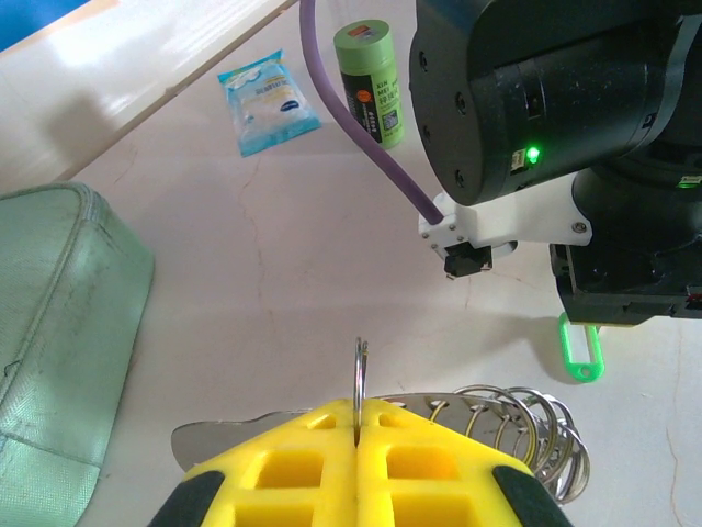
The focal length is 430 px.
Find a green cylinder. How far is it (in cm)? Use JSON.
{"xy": [362, 43], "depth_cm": 35.3}
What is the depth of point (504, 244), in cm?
21.1
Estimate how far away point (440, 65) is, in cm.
12.3
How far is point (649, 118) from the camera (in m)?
0.120
